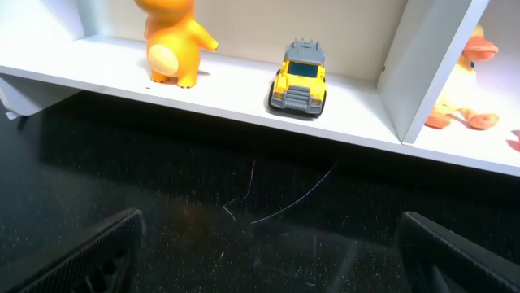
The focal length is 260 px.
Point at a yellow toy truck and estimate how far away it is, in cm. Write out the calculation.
Position in the image: (298, 88)
Edge pixels: (277, 71), (325, 81)
Size in pixels = sqrt((325 - 277)^2 + (81 - 71)^2) = 49 px
Actual size ≈ 5.4 cm
Distance = focal length * actual size / size in pixels = 260 * 5.4 / 49 = 28.7 cm
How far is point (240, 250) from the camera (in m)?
0.264
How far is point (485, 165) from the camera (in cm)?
27.9
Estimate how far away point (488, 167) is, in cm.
27.9
